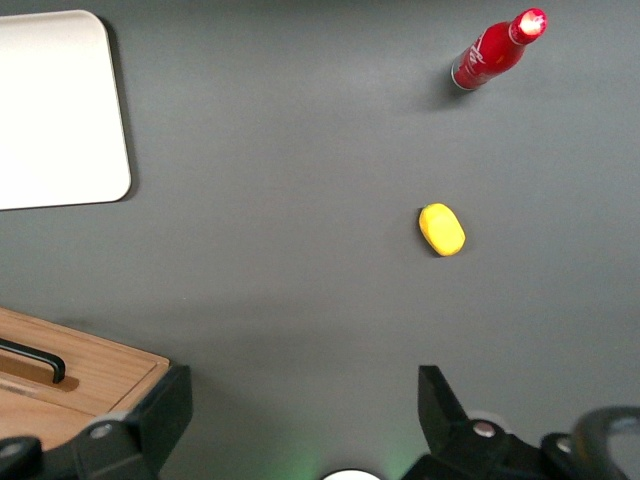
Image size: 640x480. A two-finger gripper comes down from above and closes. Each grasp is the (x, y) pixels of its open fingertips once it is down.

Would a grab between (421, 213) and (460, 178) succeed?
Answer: No

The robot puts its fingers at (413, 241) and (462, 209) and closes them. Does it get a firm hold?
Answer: Yes

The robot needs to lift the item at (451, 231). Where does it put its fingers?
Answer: [[417, 239], [460, 216]]

